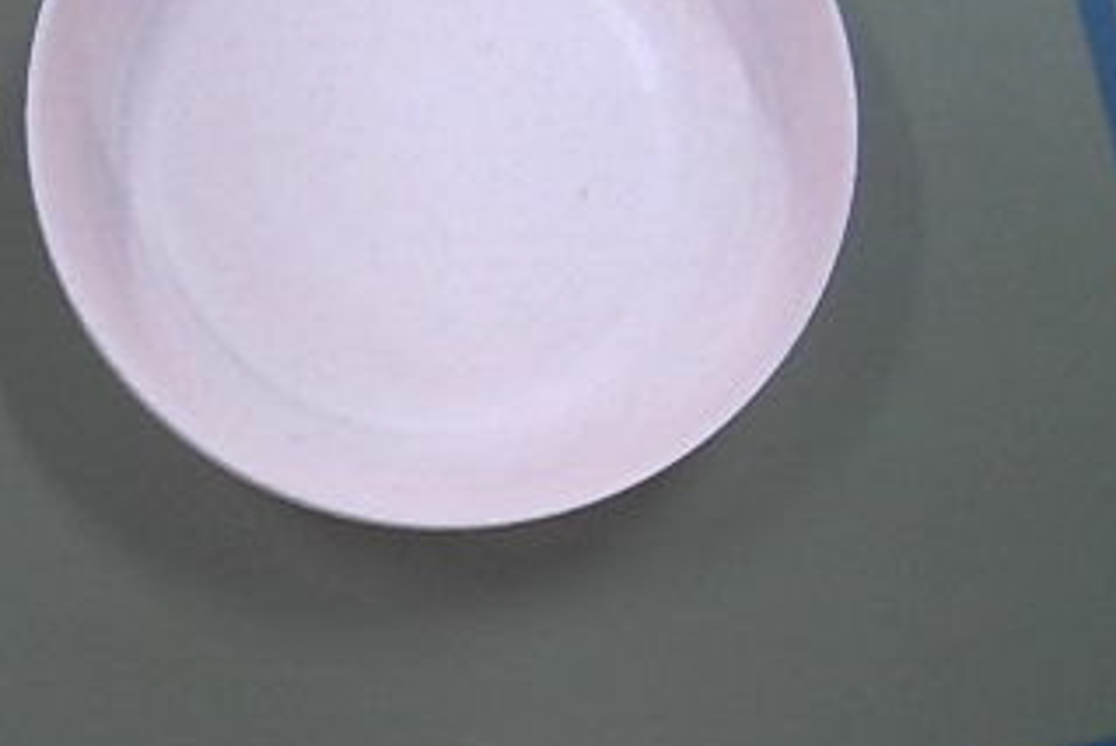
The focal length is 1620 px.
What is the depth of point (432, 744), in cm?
38.5
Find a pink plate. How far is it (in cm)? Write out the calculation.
Location: (446, 68)
Opposite edges: (29, 131), (855, 131)
Size in pixels = 855 - 29 = 826 px
Real size ≈ 19.6 cm
Distance = focal length * real size / size in pixels = 1620 * 19.6 / 826 = 38.4 cm
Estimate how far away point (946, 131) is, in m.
0.414
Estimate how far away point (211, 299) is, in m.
0.386
